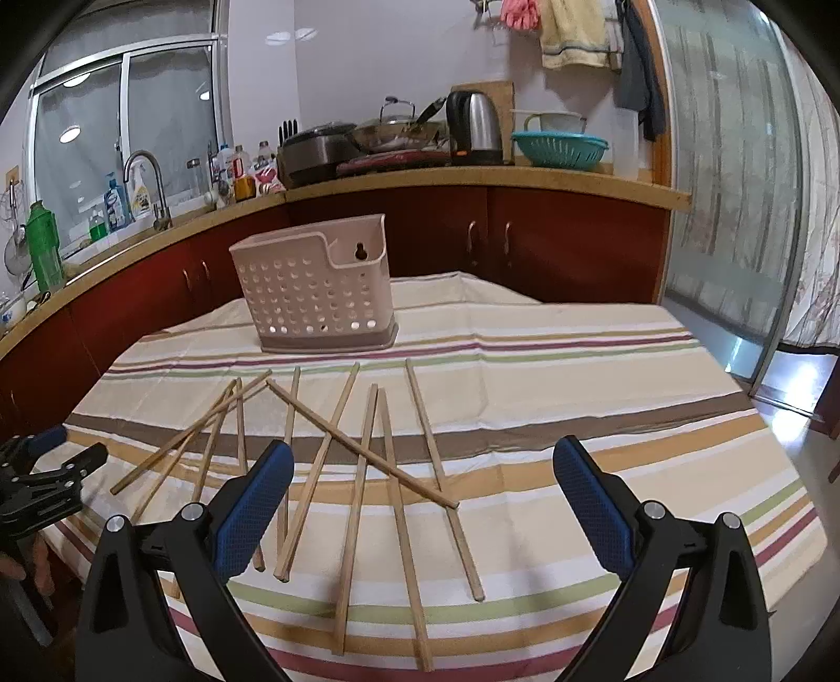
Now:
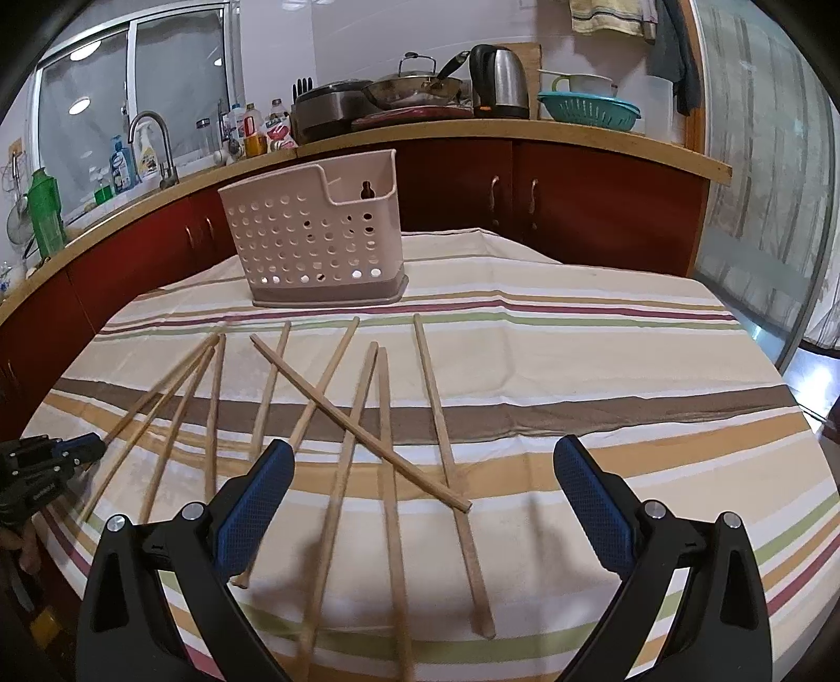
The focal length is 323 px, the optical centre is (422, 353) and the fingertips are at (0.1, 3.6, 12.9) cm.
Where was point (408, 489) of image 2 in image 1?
[410, 497]
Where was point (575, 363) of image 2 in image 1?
[539, 392]
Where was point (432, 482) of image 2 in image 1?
[429, 489]
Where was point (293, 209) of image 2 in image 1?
[299, 270]
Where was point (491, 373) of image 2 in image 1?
[470, 405]
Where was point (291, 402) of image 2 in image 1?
[309, 435]
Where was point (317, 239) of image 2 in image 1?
[320, 296]
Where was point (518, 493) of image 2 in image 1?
[494, 494]
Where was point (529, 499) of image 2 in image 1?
[504, 498]
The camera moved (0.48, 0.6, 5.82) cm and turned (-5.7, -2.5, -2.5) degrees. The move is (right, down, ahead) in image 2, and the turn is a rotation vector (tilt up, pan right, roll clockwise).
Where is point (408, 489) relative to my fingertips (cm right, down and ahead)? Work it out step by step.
In image 1: (410, 497)
Lens distortion: too large to triangulate
Estimated depth ~ 16.2 cm
Right of the camera ~ -0.7 cm
Down from the camera ~ 7.3 cm
From the fingertips = (right, down, depth) - fingertips = (-0.7, 7.3, 16.2) - (0.1, 3.6, 12.9) = (-0.8, 3.7, 3.3) cm
Would closing now pinch that exact spot? no
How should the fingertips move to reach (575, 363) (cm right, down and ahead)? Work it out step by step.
In image 1: (539, 392)
Lens distortion: too large to triangulate
Estimated depth ~ 22.6 cm
Right of the camera ~ 11.7 cm
Down from the camera ~ 0.8 cm
From the fingertips = (right, down, depth) - fingertips = (11.7, 0.8, 22.6) - (0.1, 3.6, 12.9) = (11.6, -2.8, 9.7) cm
Would closing now pinch that exact spot? no
